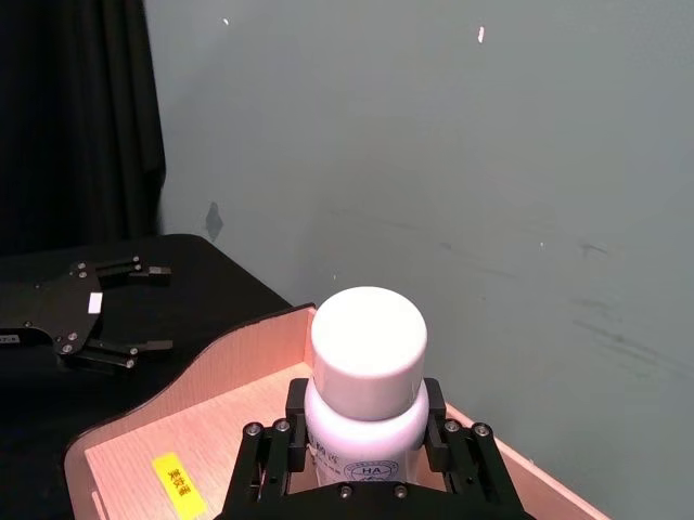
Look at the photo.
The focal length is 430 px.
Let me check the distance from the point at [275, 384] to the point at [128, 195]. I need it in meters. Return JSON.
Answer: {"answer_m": 0.726}
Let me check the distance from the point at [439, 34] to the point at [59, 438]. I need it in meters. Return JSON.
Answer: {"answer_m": 0.488}
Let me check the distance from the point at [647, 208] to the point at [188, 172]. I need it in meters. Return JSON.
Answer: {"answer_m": 0.768}
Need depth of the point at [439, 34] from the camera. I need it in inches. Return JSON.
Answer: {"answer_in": 14.8}
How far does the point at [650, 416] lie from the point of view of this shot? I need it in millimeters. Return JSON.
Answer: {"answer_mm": 305}
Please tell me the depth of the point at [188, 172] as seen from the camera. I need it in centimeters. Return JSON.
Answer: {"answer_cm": 84.0}
